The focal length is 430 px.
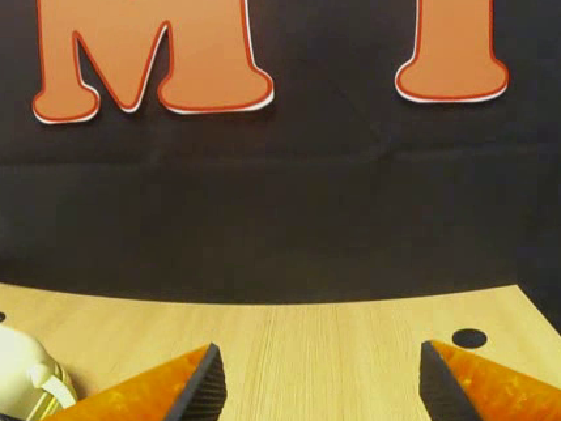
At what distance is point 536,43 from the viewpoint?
0.477 metres

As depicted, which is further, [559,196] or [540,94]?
[559,196]

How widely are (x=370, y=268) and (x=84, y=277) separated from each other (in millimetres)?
518

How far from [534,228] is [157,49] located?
2.188 feet

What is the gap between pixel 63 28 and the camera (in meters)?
0.486

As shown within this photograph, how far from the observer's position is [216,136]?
0.569 m

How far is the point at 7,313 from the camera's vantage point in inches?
27.40

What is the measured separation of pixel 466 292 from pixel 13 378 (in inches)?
27.87

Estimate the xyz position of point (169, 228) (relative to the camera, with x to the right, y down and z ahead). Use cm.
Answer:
(-17.6, 3.4, 65.4)

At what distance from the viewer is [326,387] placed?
0.524 m

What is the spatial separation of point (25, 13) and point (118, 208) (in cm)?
37.7

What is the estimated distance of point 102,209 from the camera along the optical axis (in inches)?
25.30

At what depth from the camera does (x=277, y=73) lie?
521 mm

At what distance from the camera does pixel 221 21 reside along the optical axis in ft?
1.585

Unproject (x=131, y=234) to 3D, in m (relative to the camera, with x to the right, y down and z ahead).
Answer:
(-0.245, 0.049, 0.666)

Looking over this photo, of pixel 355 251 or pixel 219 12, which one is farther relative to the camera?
pixel 355 251

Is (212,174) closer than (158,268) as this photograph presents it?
Yes

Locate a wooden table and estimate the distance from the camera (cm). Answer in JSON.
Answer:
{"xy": [332, 361], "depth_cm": 57.3}
